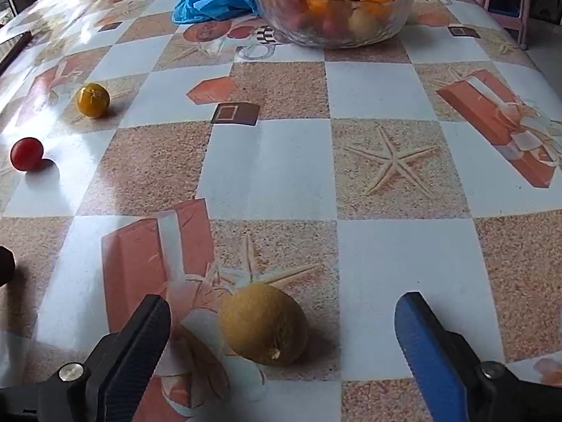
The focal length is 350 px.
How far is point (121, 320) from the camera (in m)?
0.125
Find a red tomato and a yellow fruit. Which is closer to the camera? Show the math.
Red tomato: at (26, 155), depth ≈ 17.5 cm
Yellow fruit: at (262, 322), depth ≈ 10.0 cm
Depths: 10.0 < 17.5
Answer: yellow fruit
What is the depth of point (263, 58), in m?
0.237
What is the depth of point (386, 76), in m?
0.214
